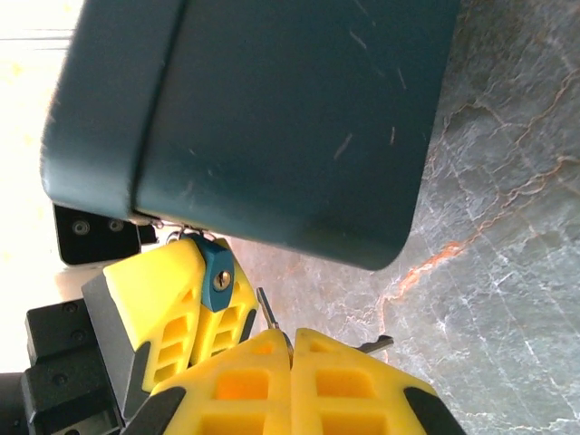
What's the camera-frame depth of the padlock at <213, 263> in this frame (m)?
0.130 m from the camera.

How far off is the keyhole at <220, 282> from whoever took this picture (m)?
About 0.137 m from the camera.

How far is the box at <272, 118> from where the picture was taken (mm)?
That's 74 mm.

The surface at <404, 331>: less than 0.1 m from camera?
no

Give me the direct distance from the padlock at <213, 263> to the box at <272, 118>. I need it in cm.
Somewhere around 7.3 cm.

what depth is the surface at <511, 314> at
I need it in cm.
Depth: 12.2 cm.

